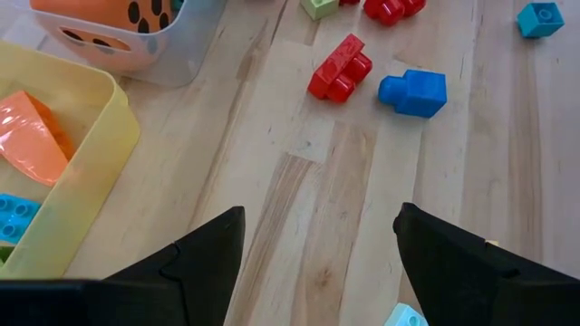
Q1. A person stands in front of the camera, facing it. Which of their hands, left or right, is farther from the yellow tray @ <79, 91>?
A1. left

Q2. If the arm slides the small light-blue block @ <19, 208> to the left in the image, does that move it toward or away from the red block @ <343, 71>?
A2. away from

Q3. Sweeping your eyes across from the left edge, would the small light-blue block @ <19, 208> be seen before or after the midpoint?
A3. before

